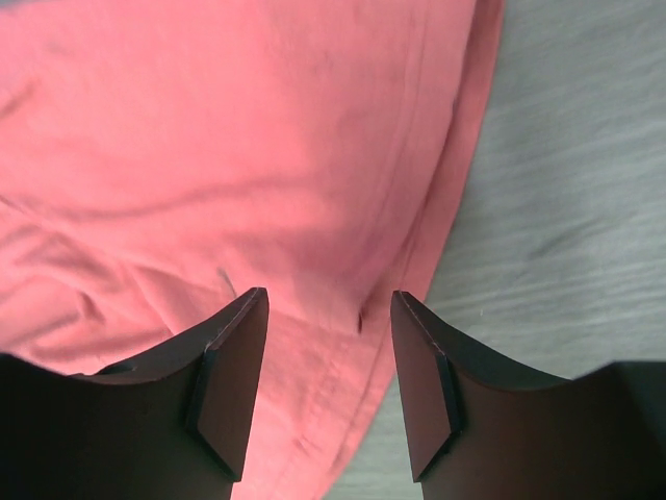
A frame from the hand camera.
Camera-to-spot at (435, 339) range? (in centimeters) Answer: Approx. 9.5 cm
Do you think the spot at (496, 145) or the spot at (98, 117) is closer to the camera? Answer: The spot at (496, 145)
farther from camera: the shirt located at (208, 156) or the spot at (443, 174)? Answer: The shirt located at (208, 156)
